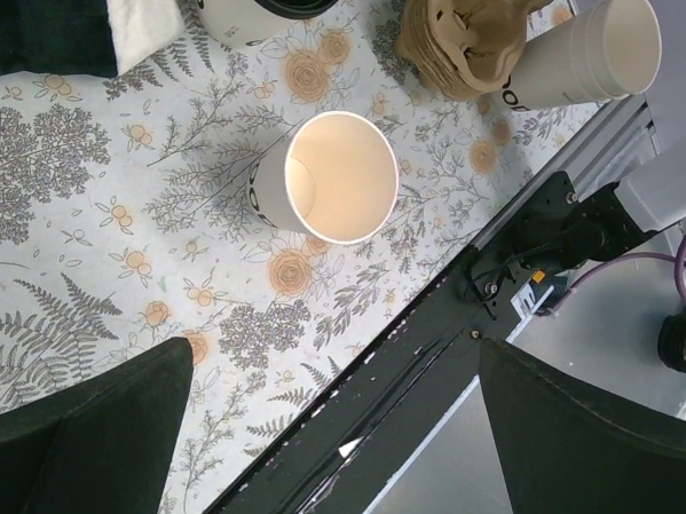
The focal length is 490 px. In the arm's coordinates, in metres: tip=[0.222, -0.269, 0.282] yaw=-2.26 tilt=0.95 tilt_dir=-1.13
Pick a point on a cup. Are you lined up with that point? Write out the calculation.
Cup: pixel (323, 180)
Where the gripper would land if lowered straight down: (160, 289)
Gap right in the image ≈ 0.130 m
Gap up in the image ≈ 0.092 m
Image right, in the arm's axes = (cos(yaw), sin(yaw)) = (cos(-2.26), sin(-2.26)) = (-0.636, -0.772)
Image up, in the arm's axes = (-sin(yaw), cos(yaw)) = (0.772, -0.636)
Move = gap right × image right + gap up × image up = 0.130 × (-0.636, -0.772) + 0.092 × (0.772, -0.636) = (-0.012, -0.159) m
New position = tip + move = (0.222, -0.269) + (-0.012, -0.159) = (0.210, -0.428) m
Distance to move = √((-0.012)² + (-0.159)²) = 0.159 m
Lined up (within 0.02 m)? 0.159 ≥ 0.02, so no
